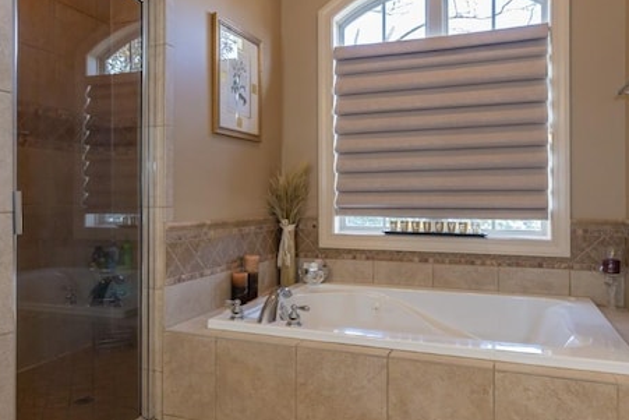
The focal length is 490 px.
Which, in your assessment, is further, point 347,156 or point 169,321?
point 347,156

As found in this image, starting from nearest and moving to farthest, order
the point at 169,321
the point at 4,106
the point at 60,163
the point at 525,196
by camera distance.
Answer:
the point at 4,106, the point at 60,163, the point at 169,321, the point at 525,196

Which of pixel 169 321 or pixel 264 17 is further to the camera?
pixel 264 17

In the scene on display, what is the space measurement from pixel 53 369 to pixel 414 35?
2.52 meters

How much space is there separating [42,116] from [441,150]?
1994mm

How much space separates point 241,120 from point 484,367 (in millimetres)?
1740

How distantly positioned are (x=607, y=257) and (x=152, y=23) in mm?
2489

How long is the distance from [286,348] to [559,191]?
1695 mm

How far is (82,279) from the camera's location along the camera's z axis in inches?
77.0

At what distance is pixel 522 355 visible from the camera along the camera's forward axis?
168 centimetres

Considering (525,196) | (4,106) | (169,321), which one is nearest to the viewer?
(4,106)

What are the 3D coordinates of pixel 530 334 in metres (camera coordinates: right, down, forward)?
(1.09, 0.62, 2.49)

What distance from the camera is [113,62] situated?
2027mm

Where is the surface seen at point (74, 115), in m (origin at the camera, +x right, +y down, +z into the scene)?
(-0.92, -0.36, 1.89)

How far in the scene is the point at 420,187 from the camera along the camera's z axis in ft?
9.35

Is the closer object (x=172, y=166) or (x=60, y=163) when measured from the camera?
(x=60, y=163)

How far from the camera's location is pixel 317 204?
310cm

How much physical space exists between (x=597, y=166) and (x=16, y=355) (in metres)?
2.71

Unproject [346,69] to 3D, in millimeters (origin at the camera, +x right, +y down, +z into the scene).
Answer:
(198, -867, 2992)

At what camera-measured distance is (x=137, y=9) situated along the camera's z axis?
209 centimetres

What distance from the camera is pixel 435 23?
288 cm

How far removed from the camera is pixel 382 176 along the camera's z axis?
9.66ft

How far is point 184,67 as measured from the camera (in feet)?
7.43
